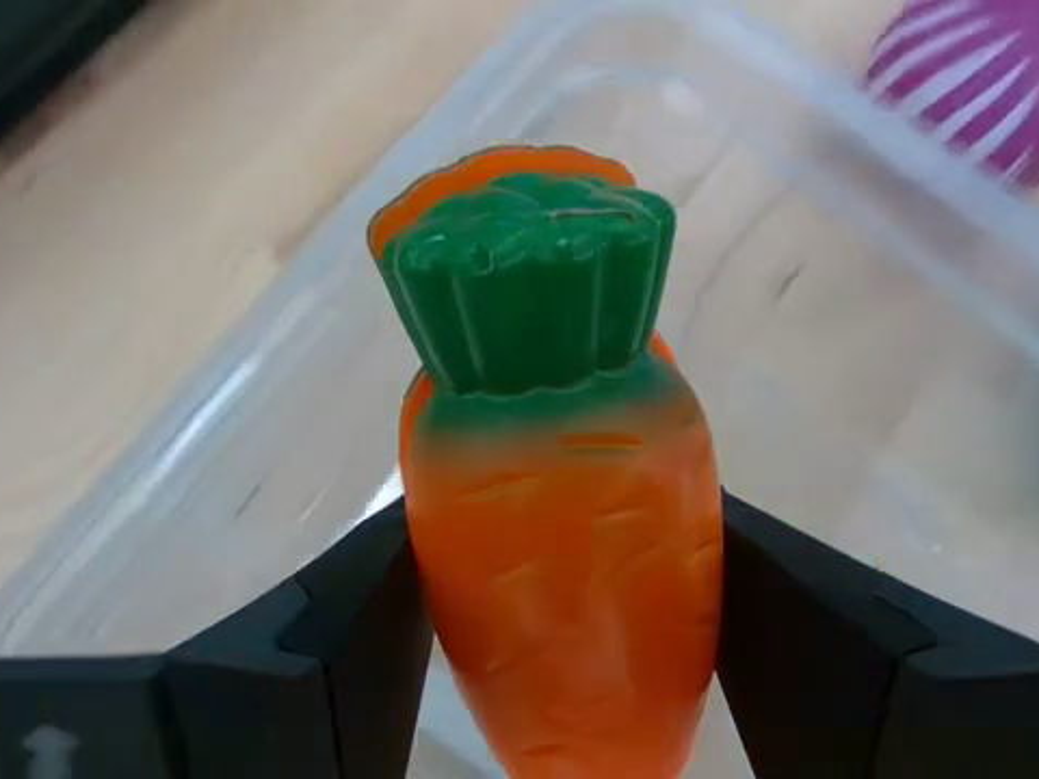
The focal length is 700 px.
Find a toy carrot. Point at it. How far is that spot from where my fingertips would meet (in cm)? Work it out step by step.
Where the fingertips would meet: pixel (558, 519), depth: about 11.0 cm
Toy carrot: pixel (557, 446), depth: about 7.0 cm
Ahead = object depth - fingertip depth = 7.0 - 11.0 = -4.0 cm
Right of the fingertips: about -0.4 cm
Down from the fingertips: about -1.4 cm
Total distance = sqrt(ahead^2 + right^2 + down^2) = sqrt((-4.0)^2 + (-0.4)^2 + (-1.4)^2) = 4.3 cm
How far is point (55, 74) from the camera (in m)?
0.177
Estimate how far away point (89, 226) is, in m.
0.173
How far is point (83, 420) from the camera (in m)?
0.163
